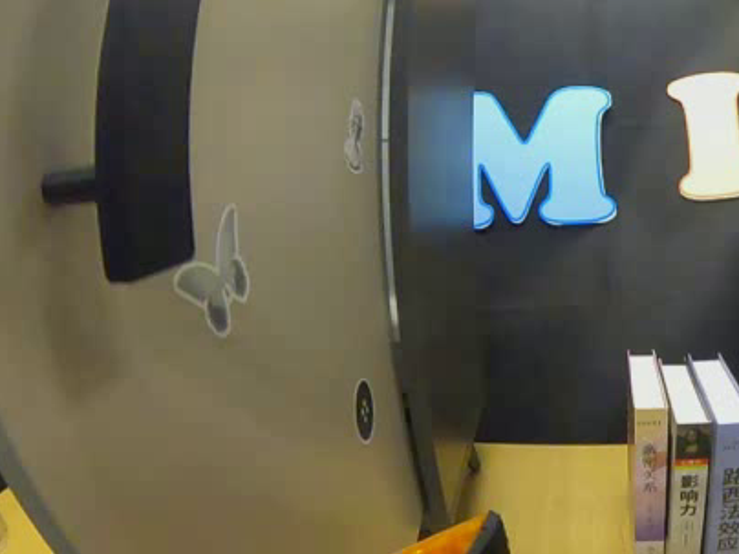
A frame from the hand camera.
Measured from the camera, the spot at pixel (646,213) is 90.6 cm away.
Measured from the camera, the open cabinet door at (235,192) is 22.9 cm away.
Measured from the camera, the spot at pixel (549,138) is 96.5 cm away.
